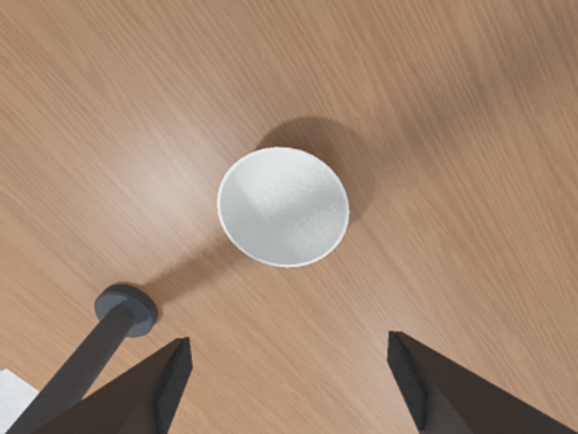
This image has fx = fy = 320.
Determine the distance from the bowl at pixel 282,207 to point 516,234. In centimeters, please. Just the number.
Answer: 26.0
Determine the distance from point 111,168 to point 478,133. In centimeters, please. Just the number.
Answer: 40.1
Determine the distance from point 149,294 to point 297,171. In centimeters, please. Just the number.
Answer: 29.4
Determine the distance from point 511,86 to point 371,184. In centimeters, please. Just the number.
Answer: 15.1
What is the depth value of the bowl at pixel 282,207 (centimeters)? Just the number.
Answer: 37.5
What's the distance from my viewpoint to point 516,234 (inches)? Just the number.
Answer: 14.1
